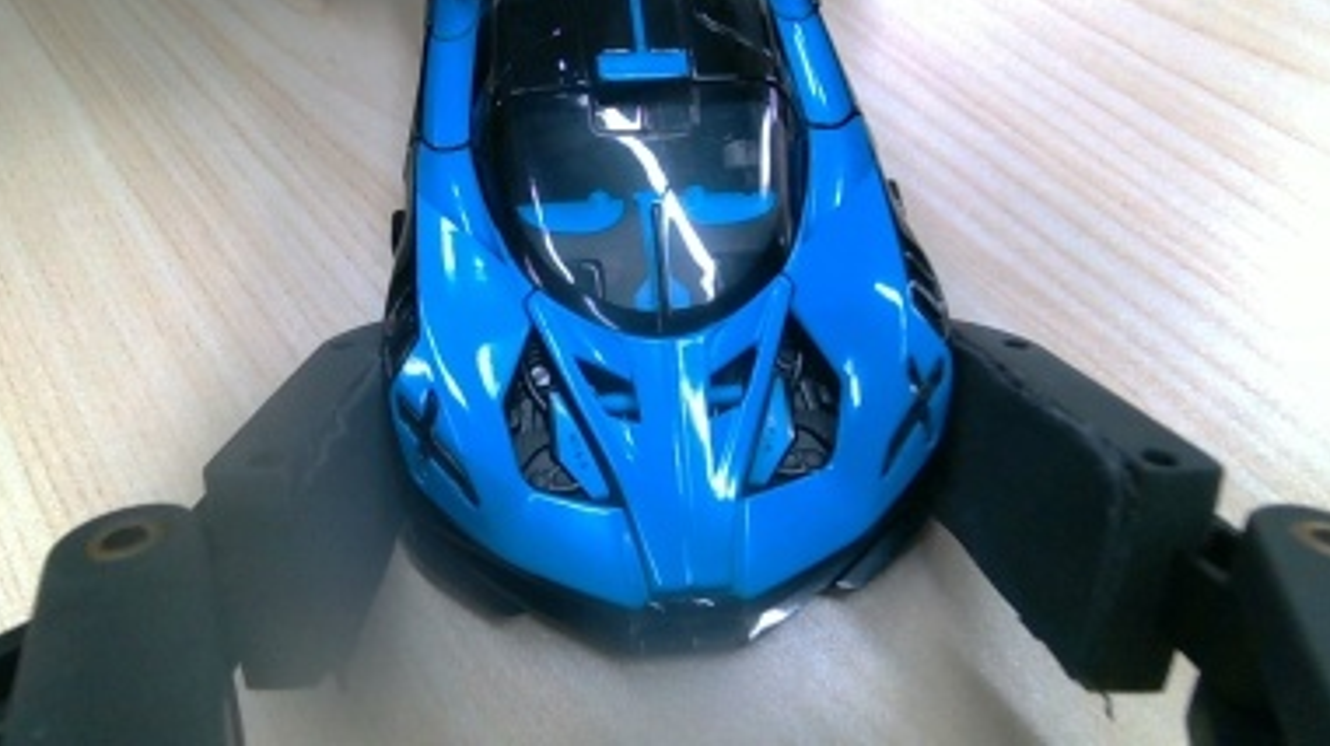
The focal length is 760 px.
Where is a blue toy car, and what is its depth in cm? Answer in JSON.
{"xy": [670, 358], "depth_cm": 8.9}
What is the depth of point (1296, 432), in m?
0.108
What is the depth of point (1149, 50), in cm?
14.7
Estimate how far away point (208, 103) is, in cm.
14.2
